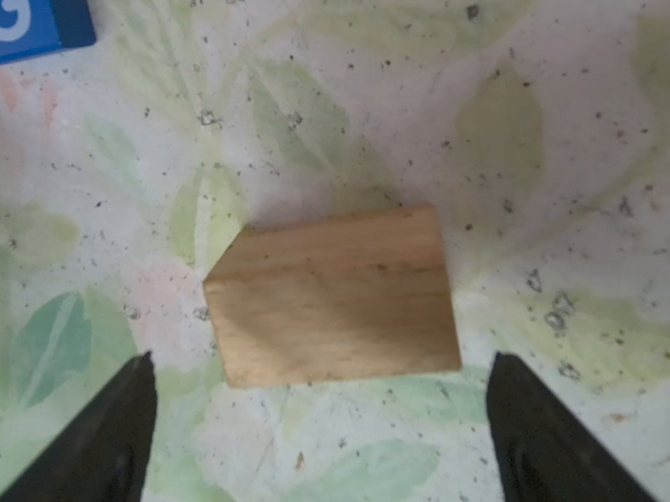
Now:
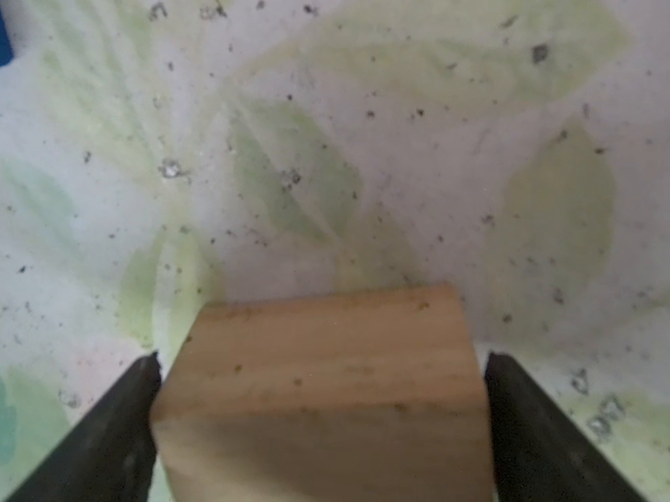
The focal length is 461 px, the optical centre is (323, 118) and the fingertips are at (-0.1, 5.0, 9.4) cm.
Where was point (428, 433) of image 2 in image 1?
[403, 288]
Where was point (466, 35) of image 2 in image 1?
[416, 2]
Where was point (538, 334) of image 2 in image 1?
[495, 240]
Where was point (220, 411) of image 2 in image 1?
[253, 278]
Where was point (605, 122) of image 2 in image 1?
[528, 61]
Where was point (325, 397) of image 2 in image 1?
[327, 264]
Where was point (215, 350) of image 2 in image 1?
[249, 249]
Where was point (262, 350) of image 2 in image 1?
[283, 246]
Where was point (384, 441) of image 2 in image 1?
[372, 296]
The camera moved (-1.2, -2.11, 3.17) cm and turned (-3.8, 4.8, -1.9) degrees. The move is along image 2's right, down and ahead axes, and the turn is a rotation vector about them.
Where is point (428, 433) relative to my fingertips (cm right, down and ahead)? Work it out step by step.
In image 1: (403, 288)
Lens distortion: small
With the camera's turn undone = (403, 288) rotated by (3.8, -4.8, 1.9) degrees = (357, 254)
Parallax in y = 254 - 433 = -179 px
Pixels from centre = 254 - 118 = 136 px
Depth = (focal length * move down - pixels from centre * move ahead) / parallax = (461 * (-2.11) - 136 * 3.17) / (-179) = (-972.71 - 431.12) / (-179) = -1403.83 / (-179) = 7.8 cm
Right of the camera ≈ 1.8 cm
Down from the camera ≈ 5.0 cm
Offset = (right, down, depth) - fingertips = (1.8, 5.0, 7.8) - (-0.1, 5.0, 9.4) = (1.9, 0.0, -1.6) cm
If I closed now, would that point be between the fingertips? yes
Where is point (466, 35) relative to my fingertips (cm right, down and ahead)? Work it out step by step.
In image 1: (416, 2)
Lens distortion: small
With the camera's turn undone = (416, 2) rotated by (3.8, -4.8, 1.9) degrees = (382, -27)
Parallax in x = 382 - 466 = -84 px
Pixels from centre = 382 - 323 = 59 px
Depth = (focal length * move right - pixels from centre * move ahead) / parallax = (461 * (-1.2) - 59 * 3.17) / (-84) = (-553.2 - 187.03) / (-84) = -740.23 / (-84) = 8.8 cm
Right of the camera = (x - centre x) * depth / focal length = (466 - 323) * 8.8 / 461 = 2.7 cm
Down from the camera = (y - centre y) * depth / focal length = (35 - 118) * 8.8 / 461 = -1.6 cm
Offset = (right, down, depth) - fingertips = (2.7, -1.6, 8.8) - (-0.1, 5.0, 9.4) = (2.8, -6.6, -0.6) cm
If I closed now, would that point be between the fingertips? no
